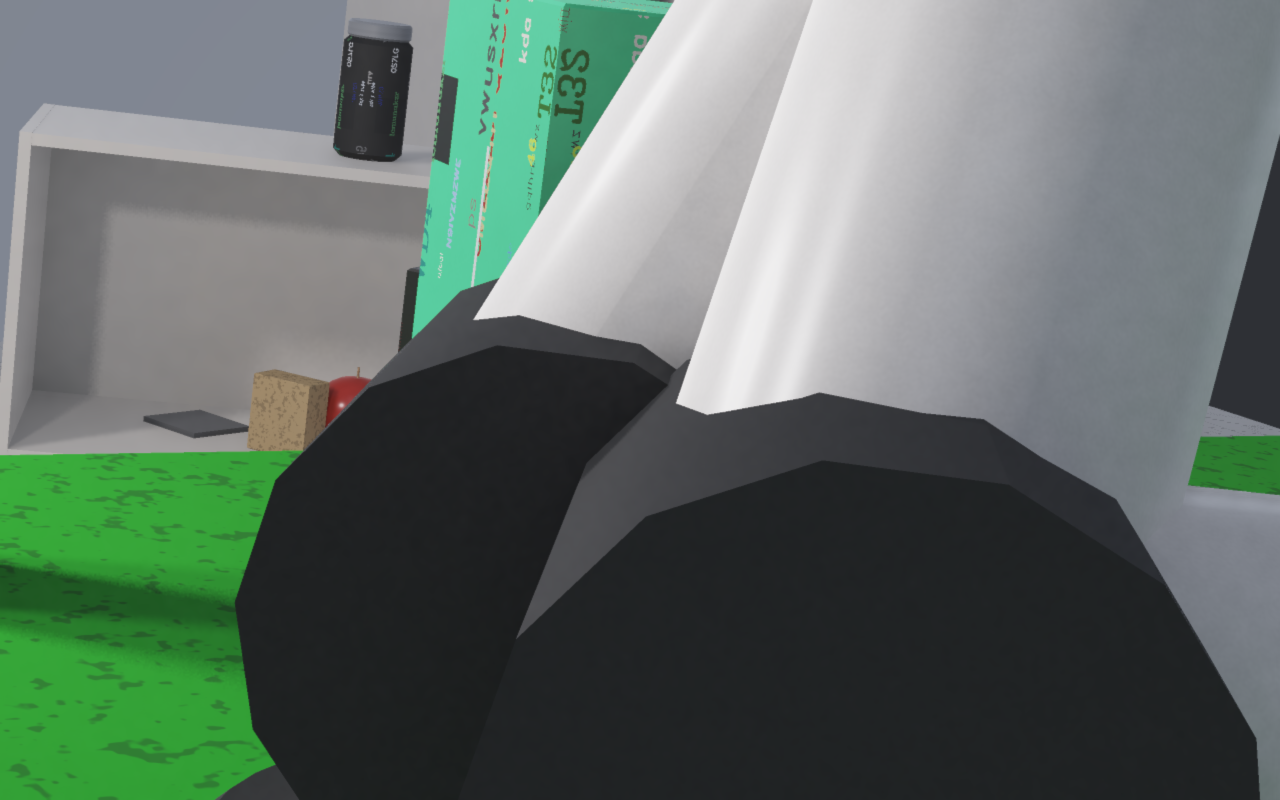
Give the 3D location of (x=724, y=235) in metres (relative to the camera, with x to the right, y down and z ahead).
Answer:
(0.014, -0.028, 0.400)

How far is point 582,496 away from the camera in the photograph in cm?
35.8

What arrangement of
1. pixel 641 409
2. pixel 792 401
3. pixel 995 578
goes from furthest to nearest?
pixel 641 409, pixel 792 401, pixel 995 578

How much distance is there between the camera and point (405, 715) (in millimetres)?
401

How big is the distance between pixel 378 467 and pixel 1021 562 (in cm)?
13.9

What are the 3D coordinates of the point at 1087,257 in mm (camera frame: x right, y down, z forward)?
(63, -20, 333)

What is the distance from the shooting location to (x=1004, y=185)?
13.17 inches

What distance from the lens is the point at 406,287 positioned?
0.783 m

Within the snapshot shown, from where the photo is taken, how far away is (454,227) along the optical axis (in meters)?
0.554

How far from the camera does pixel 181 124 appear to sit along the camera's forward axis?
7.536 ft

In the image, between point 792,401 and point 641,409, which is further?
point 641,409

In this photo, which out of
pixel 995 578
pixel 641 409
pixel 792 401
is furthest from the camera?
pixel 641 409

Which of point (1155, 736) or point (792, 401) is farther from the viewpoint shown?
point (792, 401)

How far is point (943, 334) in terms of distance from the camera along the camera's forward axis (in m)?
0.327

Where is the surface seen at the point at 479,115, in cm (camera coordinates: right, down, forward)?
(-3.7, -6.5, 54.2)

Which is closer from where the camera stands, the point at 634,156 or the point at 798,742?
the point at 798,742

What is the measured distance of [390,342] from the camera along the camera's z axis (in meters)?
2.421

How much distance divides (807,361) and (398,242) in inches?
82.32

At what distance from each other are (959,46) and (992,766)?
110 mm

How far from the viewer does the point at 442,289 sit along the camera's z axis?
560mm

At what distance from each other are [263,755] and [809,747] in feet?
1.060

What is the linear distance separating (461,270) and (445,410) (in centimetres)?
16.2

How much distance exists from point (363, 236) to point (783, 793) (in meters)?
2.130
